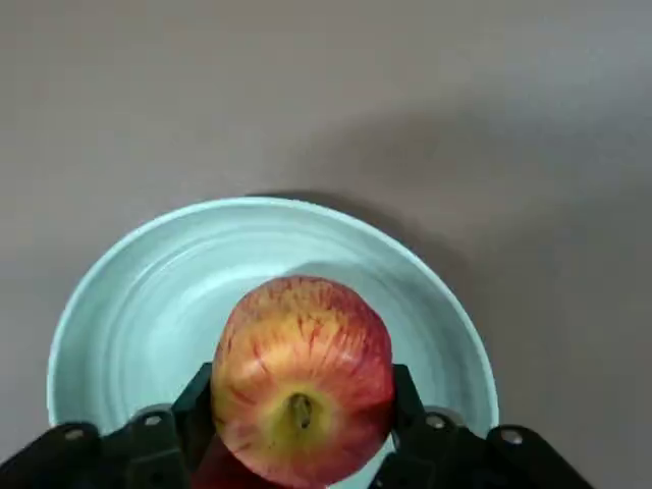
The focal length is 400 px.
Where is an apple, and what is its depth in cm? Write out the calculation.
Pixel: (302, 382)
Edges: (211, 382), (392, 382)
Span in pixels = 392 - 211 = 181 px
Physical span ≈ 5.8 cm
Depth = focal length * physical span / span in pixels = 400 * 5.8 / 181 = 12.8 cm
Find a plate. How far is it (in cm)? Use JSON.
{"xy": [144, 318], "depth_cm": 18.7}
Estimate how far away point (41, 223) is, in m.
0.20
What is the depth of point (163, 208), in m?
0.19
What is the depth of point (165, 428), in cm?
10.1
